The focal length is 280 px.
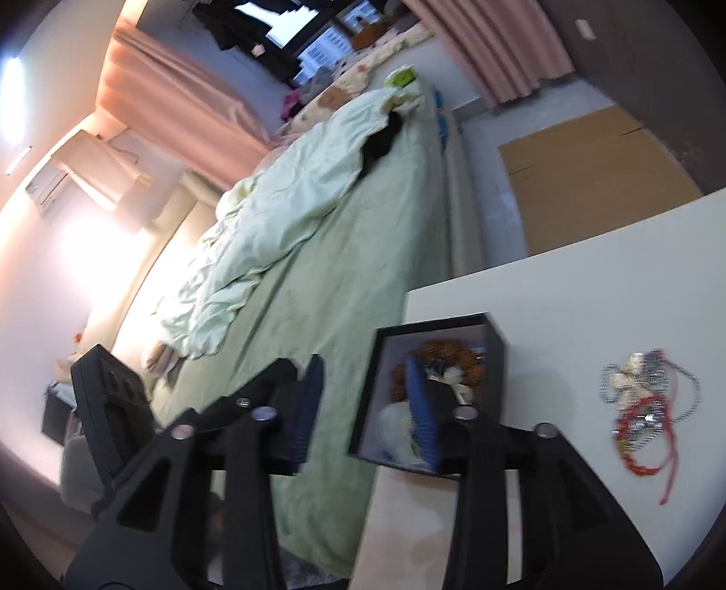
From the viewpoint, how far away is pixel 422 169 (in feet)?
1.784

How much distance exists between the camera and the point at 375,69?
1206 mm

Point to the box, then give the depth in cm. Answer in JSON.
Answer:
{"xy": [494, 363], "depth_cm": 17.8}

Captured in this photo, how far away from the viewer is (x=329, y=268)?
1.692 feet

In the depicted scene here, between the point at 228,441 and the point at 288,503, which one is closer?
the point at 228,441

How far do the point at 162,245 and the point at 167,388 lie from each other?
4.008 feet

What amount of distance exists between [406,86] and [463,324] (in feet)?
3.777

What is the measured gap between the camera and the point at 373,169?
2.129 feet

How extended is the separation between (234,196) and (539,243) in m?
1.441

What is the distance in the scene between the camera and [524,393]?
183 millimetres

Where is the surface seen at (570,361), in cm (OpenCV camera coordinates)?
(16.0, 5.5, 16.8)

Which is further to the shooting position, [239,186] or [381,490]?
[239,186]

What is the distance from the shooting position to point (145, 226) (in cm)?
167.9

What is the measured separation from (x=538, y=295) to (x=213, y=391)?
73.5 centimetres

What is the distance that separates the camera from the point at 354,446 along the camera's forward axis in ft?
0.653

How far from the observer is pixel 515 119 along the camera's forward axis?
1.056 meters

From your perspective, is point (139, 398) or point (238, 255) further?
point (238, 255)

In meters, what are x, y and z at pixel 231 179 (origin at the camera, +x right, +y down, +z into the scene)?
(-1.104, -0.936, 2.020)
